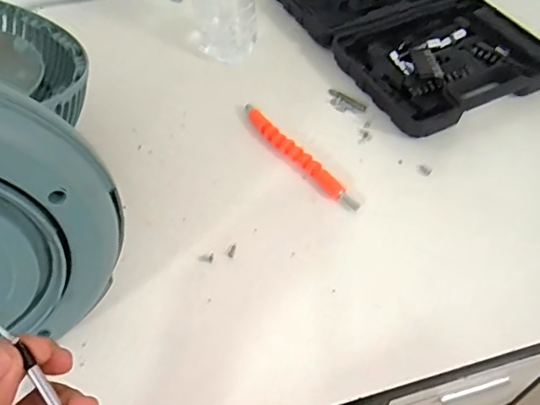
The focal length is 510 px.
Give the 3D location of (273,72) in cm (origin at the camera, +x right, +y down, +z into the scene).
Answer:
(0.4, -14.9, 58.7)

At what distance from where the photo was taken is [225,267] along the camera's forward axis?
44.0 cm

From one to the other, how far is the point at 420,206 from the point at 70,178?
305 mm

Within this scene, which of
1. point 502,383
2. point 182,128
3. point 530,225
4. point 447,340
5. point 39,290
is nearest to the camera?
point 39,290

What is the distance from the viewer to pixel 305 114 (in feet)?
1.80

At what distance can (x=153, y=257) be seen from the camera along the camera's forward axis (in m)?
0.45

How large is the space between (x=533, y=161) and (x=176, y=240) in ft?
1.16

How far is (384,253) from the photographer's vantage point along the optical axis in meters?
0.44

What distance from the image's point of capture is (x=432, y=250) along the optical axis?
44.3 centimetres

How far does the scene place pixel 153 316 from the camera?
0.41 meters

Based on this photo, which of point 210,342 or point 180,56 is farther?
point 180,56

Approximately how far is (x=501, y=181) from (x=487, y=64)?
0.491 ft

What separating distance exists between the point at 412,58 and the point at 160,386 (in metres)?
0.43

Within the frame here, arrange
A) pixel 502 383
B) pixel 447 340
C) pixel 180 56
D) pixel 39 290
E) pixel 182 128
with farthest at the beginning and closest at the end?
pixel 502 383, pixel 180 56, pixel 182 128, pixel 447 340, pixel 39 290

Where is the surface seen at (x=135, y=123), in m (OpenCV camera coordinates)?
(-0.141, -0.083, 0.543)

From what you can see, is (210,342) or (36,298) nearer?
(36,298)

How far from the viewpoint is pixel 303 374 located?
0.38 meters

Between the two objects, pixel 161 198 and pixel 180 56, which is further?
pixel 180 56

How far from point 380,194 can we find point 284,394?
202 mm

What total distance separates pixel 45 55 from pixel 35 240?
203 millimetres

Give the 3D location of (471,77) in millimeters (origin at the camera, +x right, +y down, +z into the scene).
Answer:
(213, -132, 538)

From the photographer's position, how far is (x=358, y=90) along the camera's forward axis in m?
0.56

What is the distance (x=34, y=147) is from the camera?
0.915 feet
